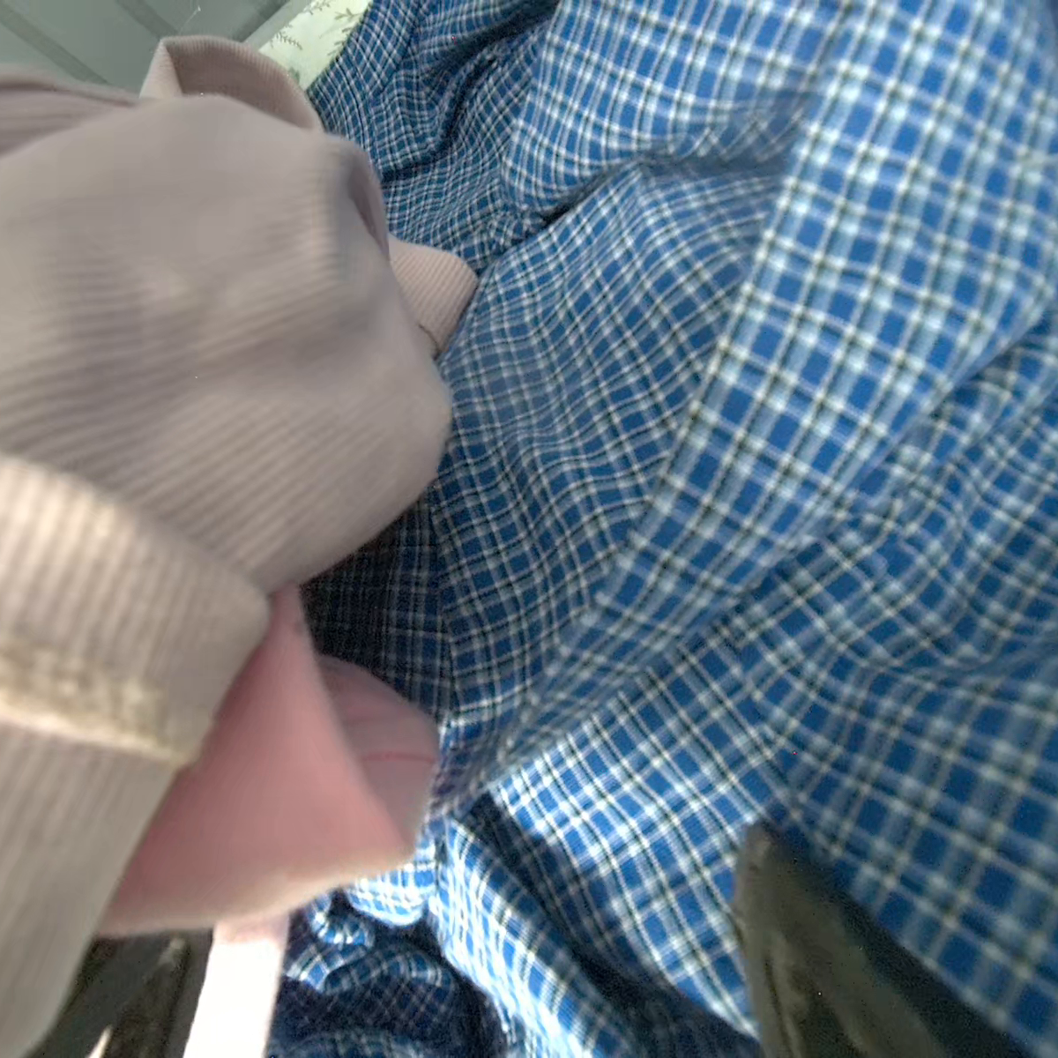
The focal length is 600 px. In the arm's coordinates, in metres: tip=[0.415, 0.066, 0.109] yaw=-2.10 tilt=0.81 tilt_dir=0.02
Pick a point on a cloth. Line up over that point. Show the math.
Cloth: pixel (875, 545)
Spot straight below the gripper: (544, 813)
Gap right in the picture ~ 0.061 m
Gap up in the picture ~ 0.045 m
Picture right, in the arm's axes = (cos(yaw), sin(yaw)) = (cos(-2.10), sin(-2.10)) = (-0.505, -0.863)
Picture up, in the arm's axes = (-sin(yaw), cos(yaw)) = (0.863, -0.505)
Move = gap right * picture right + gap up * picture up = 0.061 * (-0.505, -0.863) + 0.045 * (0.863, -0.505) = (0.008, -0.075) m
New position = tip + move = (0.415, 0.066) + (0.008, -0.075) = (0.423, -0.009) m
Distance to move = sqrt(0.008**2 + (-0.075)**2) = 0.075 m
Lined up before the move (within 0.02 m)? 0.075 >= 0.02, so no
